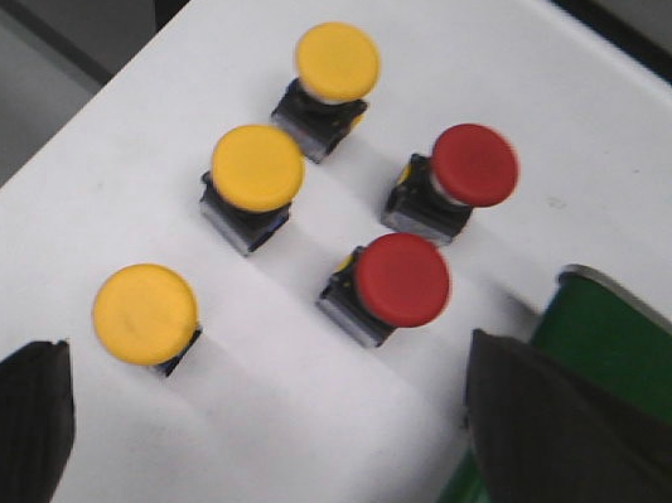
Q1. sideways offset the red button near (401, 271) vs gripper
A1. Right: 0.054 m

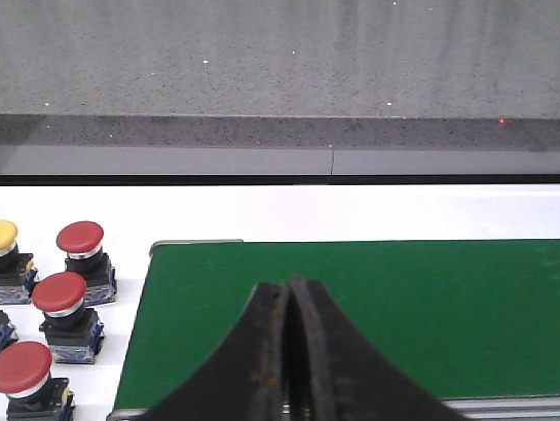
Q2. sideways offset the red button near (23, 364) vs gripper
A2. Left: 0.168 m

